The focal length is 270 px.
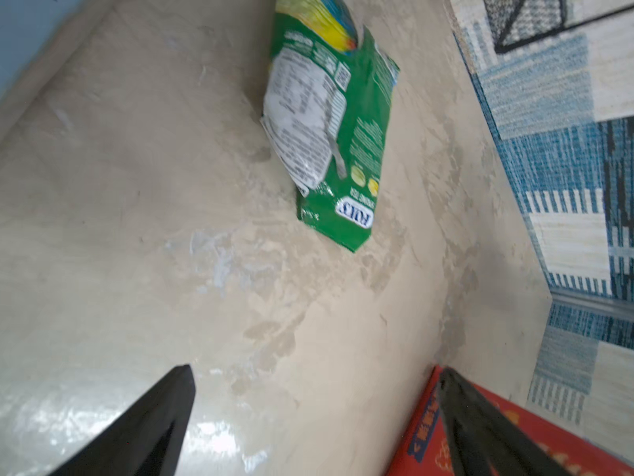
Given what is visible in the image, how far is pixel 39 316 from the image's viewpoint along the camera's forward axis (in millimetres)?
126

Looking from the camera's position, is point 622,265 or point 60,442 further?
point 622,265

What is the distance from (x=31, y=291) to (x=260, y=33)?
0.188 m

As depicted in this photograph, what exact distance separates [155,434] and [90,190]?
0.117 metres

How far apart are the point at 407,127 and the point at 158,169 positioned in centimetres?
23.9

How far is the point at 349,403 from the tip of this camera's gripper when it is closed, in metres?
0.206

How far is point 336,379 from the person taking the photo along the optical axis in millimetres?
255

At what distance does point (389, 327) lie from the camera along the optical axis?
0.297 metres

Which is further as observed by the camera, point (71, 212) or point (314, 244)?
point (314, 244)

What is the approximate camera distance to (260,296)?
19.6cm

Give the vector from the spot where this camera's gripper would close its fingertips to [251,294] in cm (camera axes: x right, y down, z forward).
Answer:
(-4.5, -1.0, 9.5)

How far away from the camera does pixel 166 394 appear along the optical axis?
0.257ft

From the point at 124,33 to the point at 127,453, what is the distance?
6.72 inches

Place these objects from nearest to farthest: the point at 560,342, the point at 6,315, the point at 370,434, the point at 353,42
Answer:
the point at 6,315 < the point at 353,42 < the point at 370,434 < the point at 560,342

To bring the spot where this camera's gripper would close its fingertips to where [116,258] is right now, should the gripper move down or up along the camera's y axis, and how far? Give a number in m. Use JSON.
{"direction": "up", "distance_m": 0.038}

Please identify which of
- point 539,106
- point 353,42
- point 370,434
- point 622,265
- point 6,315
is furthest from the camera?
point 622,265

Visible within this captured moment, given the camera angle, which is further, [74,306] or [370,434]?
[370,434]

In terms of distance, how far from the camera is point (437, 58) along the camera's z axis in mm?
303

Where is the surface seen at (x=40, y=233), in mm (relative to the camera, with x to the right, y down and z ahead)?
(-130, -2, 122)

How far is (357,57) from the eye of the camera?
182 mm

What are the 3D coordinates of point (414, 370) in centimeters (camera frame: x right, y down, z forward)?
(12.1, 15.4, 33.8)

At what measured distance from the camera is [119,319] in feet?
0.475

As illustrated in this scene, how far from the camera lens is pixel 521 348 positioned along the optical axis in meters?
0.610

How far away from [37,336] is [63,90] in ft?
0.362

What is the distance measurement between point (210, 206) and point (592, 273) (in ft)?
2.836

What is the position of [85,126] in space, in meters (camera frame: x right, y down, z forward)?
(-0.114, -0.051, 0.127)

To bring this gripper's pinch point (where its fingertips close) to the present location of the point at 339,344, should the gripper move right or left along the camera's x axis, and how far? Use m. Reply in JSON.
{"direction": "right", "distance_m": 0.023}
